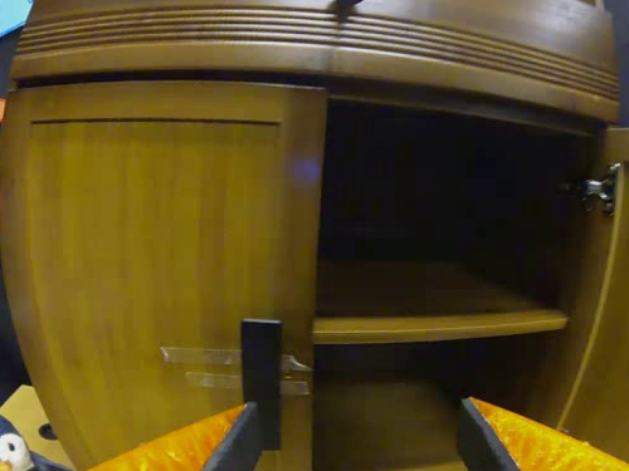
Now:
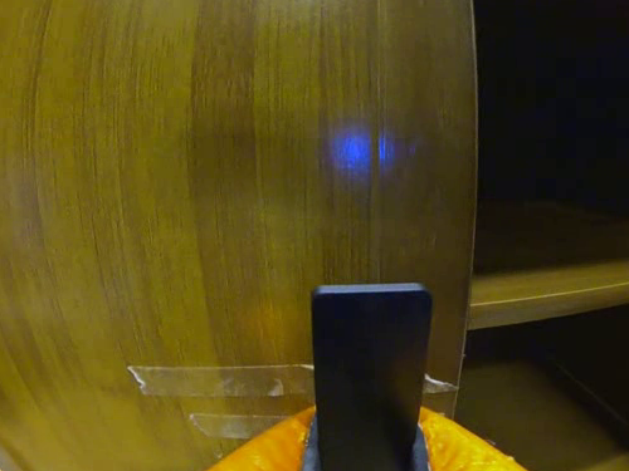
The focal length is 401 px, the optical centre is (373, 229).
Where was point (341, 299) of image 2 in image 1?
[253, 320]
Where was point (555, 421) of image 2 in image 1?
[439, 425]
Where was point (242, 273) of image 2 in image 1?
[218, 306]
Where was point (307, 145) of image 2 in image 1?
[247, 258]
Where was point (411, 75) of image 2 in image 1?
[291, 231]
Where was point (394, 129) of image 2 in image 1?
[282, 254]
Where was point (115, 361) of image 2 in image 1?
[154, 342]
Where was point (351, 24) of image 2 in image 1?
[266, 207]
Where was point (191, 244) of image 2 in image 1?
[198, 293]
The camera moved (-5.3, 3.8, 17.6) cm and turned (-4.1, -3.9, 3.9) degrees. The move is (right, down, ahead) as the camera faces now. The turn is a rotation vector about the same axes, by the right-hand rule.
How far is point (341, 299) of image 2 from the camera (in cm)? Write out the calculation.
Match in image 1: (253, 320)
Lens distortion: too large to triangulate
Depth ≈ 10.0 cm
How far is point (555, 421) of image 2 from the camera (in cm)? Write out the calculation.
Match in image 1: (439, 425)
Lens distortion: too large to triangulate
Depth ≈ 39.5 cm
